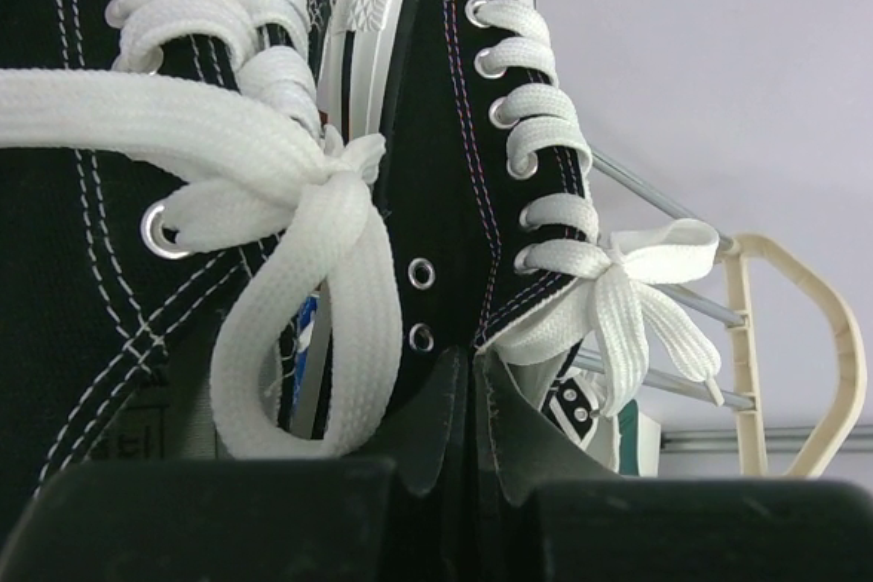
> If I exchange the positions of the black-and-white sneaker @ <441, 63> and the black sneaker @ <92, 314>, which way does the black sneaker @ <92, 314> travel in this photo, left or right?
right
> If I poke the right side of the black sneaker @ <92, 314>, as seen in the image, does it move closer to the black-and-white sneaker @ <441, 63>?
no
